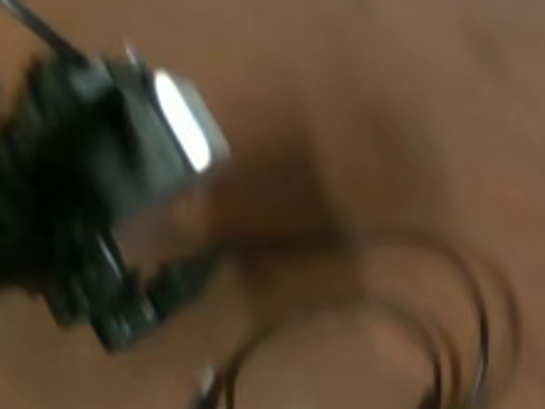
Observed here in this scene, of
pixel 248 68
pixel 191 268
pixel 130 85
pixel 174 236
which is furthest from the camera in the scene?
pixel 248 68

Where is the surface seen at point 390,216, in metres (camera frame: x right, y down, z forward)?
(0.078, 0.008, 0.556)

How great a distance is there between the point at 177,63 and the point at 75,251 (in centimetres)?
33.0

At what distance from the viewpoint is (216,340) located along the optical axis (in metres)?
0.527

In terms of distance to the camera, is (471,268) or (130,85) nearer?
(130,85)

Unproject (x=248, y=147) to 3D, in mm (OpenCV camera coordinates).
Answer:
(-19, -42, 601)

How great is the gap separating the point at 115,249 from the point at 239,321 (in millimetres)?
193

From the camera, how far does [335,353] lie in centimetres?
51.3

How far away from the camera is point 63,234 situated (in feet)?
1.141

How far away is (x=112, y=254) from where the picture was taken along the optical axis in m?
0.353

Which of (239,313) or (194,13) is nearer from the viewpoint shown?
(239,313)

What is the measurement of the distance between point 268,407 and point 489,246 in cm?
17.6

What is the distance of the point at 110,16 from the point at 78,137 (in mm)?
384

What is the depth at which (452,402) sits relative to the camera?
0.488 m

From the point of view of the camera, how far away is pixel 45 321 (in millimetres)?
552

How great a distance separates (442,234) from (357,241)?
5.5 cm

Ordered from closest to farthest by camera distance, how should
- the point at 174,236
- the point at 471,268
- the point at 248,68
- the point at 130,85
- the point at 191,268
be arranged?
the point at 130,85, the point at 191,268, the point at 471,268, the point at 174,236, the point at 248,68

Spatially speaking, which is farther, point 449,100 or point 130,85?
point 449,100

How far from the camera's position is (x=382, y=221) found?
21.85 inches

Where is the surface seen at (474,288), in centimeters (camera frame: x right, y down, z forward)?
(12.6, 5.3, 52.2)

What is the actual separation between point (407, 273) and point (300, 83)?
0.178m

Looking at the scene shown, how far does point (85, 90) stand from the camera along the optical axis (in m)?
0.333

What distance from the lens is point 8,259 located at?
32.9cm
